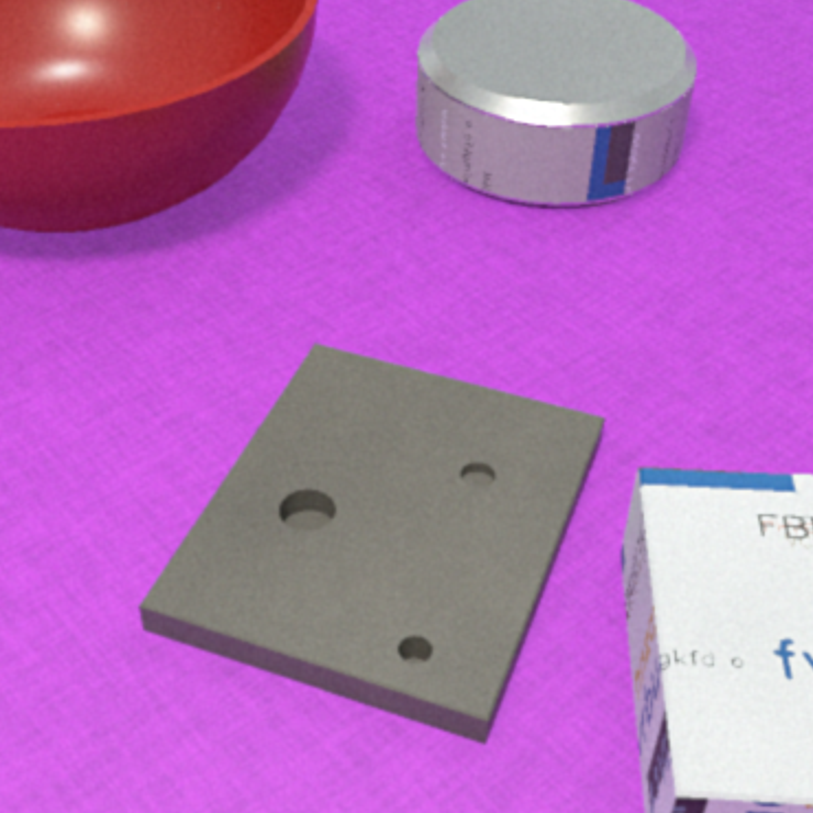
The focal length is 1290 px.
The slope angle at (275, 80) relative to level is 80 degrees.
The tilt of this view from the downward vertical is 48 degrees.
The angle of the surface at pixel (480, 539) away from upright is 90 degrees.
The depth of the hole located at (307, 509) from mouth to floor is 0.7 cm.
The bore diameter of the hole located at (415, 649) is 0.7 cm.
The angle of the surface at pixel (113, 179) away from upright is 20 degrees.
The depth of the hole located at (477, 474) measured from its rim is 0.3 cm.
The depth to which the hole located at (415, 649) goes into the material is 0.8 cm.
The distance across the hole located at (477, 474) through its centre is 0.8 cm.
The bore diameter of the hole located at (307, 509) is 1.3 cm.
